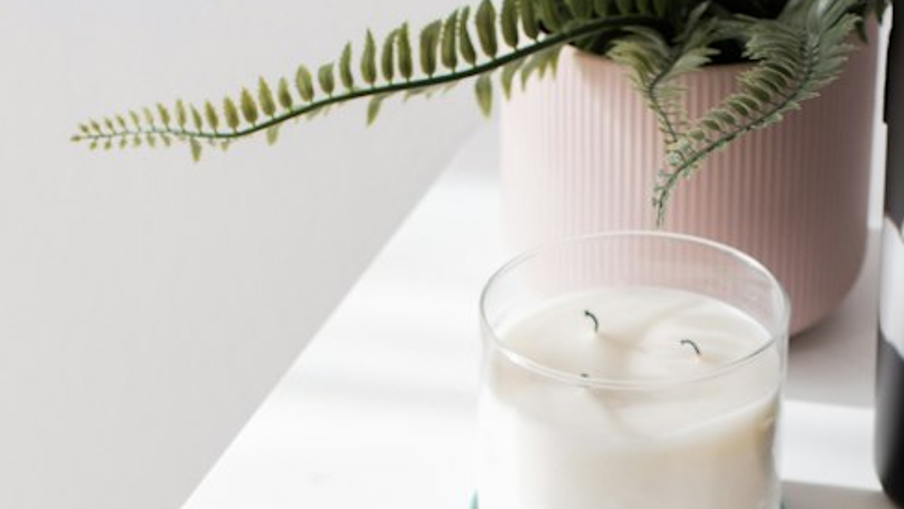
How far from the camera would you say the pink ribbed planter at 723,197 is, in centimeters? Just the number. 137.5
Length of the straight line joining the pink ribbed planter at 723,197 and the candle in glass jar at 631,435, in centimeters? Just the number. 15.8
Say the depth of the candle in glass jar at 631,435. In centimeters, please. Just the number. 124.7
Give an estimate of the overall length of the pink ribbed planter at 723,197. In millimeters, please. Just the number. 127
